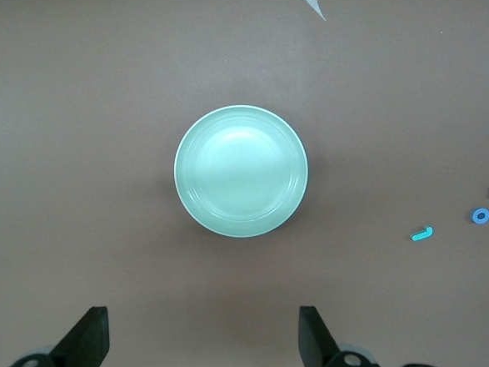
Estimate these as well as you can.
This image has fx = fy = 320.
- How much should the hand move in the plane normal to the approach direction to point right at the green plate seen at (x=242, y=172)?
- Right by 36 millimeters, up by 62 millimeters.
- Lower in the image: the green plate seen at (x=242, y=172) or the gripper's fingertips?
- The gripper's fingertips.
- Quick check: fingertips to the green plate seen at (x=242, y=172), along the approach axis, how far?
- Around 339 millimeters.
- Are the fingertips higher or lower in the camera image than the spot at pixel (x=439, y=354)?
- Higher.
